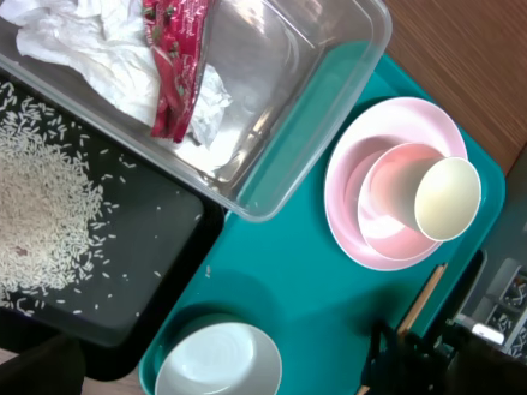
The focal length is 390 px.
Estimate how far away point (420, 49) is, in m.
0.417
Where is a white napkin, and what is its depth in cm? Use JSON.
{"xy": [82, 35], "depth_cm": 27.6}
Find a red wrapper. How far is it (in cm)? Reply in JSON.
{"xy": [175, 17], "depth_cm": 28.1}
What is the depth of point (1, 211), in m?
0.310
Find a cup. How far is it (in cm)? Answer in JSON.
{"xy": [426, 185], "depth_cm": 34.1}
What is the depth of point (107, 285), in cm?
35.3
